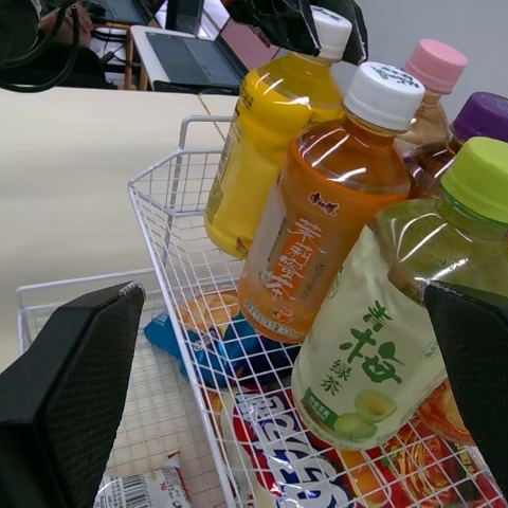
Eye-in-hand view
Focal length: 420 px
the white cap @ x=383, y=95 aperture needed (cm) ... 3
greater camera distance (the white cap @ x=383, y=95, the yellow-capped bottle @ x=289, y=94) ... yellow-capped bottle
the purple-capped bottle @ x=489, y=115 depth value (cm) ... 20
